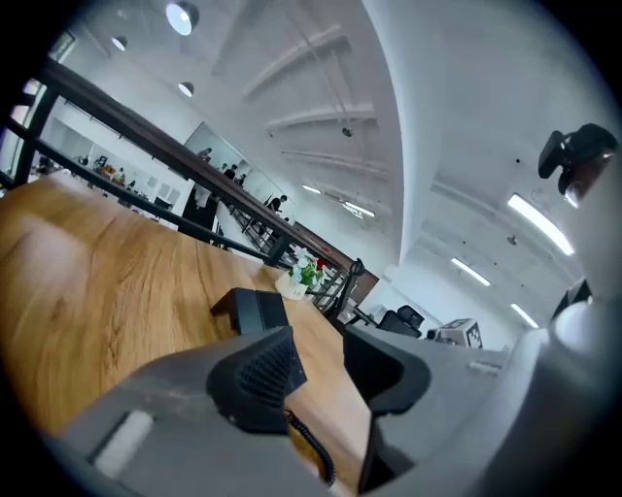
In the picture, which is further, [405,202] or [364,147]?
[364,147]

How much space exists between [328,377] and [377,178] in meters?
3.764

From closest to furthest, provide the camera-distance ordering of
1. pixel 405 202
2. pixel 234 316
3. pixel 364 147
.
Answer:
pixel 234 316
pixel 405 202
pixel 364 147

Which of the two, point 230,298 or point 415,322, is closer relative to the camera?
point 230,298

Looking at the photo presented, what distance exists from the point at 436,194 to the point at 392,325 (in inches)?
109.02

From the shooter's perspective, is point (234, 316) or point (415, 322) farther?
point (415, 322)

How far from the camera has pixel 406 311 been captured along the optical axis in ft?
4.824

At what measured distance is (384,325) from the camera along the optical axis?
5.118ft

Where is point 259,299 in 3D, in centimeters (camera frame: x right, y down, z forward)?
(-9.7, 8.9, 25.0)

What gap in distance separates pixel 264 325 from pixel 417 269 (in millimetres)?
5138

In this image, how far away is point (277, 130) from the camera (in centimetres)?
370.8

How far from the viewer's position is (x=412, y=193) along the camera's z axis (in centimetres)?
180.2

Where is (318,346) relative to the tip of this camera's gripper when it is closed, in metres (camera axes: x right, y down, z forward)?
(0.008, 0.235, 0.286)

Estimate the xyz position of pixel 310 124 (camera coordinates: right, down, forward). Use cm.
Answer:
(-5.6, -298.3, 284.6)

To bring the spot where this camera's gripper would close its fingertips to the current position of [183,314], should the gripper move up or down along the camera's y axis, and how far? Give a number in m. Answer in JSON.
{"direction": "down", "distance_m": 0.062}

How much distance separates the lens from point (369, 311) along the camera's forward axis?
4.376m

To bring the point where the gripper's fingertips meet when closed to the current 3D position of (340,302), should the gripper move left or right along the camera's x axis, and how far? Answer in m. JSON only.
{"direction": "right", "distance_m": 0.243}

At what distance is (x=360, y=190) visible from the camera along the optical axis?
4.071 meters

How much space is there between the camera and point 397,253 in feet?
11.410

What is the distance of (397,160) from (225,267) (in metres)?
1.644

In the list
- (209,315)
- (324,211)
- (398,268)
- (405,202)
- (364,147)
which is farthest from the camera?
(324,211)

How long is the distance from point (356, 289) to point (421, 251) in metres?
2.578

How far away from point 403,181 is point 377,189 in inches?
92.83

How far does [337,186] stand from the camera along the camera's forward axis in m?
4.670

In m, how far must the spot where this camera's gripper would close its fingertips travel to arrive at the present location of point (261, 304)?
0.177

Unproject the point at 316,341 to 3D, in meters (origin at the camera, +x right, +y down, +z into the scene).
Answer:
(0.011, 0.284, 0.415)

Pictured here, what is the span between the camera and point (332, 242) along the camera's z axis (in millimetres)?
5590
